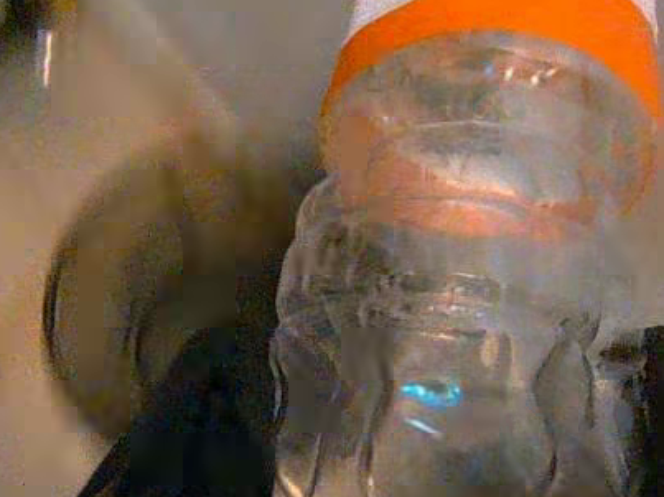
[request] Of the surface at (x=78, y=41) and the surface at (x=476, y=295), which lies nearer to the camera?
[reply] The surface at (x=476, y=295), I think.
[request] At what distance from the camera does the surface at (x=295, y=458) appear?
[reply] The depth is 8.7 cm.
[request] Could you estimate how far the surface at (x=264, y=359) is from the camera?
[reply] About 9.0 cm from the camera.
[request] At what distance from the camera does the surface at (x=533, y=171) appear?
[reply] I'd estimate 8.4 cm.
